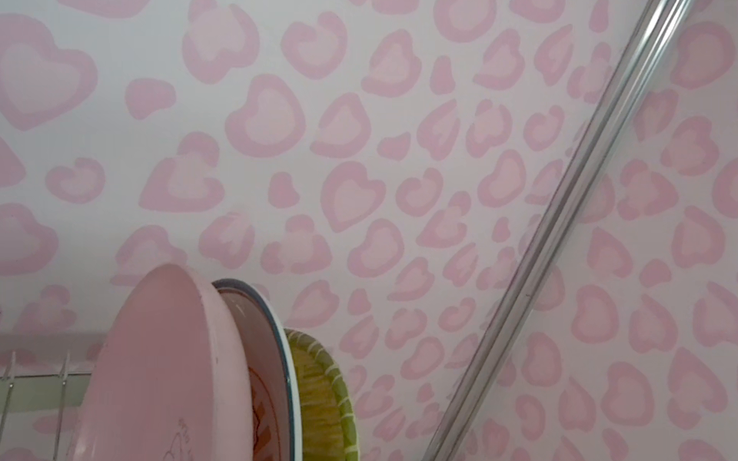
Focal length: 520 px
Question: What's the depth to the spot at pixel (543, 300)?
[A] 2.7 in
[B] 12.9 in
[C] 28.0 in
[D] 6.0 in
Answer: C

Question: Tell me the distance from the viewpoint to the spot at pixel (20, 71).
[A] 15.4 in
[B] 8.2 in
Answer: A

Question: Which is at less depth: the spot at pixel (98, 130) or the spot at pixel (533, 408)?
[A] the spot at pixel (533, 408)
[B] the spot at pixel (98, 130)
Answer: B

